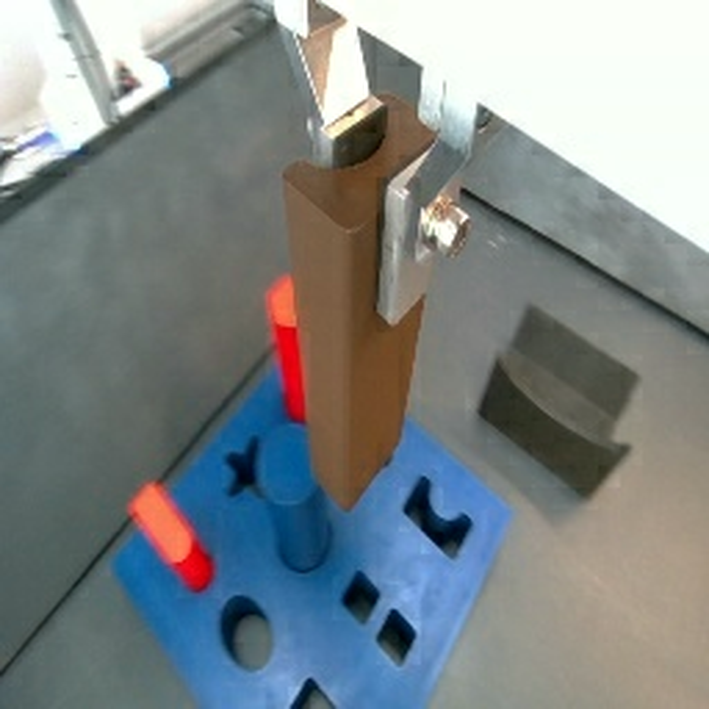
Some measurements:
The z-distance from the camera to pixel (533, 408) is 39 cm.
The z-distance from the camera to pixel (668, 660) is 35 cm.
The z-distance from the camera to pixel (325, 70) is 12 cm.
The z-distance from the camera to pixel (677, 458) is 43 cm.
